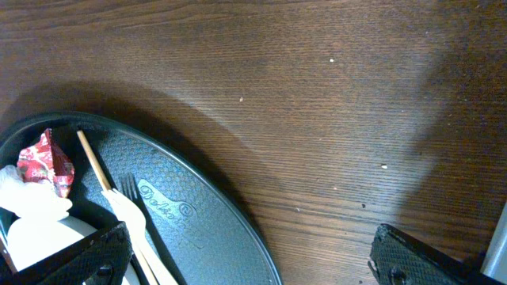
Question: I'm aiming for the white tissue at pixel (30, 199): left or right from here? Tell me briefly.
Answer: Looks like left.

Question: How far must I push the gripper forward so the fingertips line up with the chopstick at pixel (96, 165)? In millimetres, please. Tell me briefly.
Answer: Close to 140 mm.

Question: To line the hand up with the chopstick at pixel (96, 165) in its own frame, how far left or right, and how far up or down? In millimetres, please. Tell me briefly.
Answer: Shift 150 mm to the left and 52 mm down.

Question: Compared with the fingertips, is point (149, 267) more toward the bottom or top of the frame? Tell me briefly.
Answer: Point (149, 267) is closer to the bottom edge than the fingertips.

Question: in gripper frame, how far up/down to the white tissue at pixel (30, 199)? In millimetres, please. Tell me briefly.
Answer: Go 86 mm down.

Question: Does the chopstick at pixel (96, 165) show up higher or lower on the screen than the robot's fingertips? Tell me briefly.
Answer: The chopstick at pixel (96, 165) is higher in the photo.

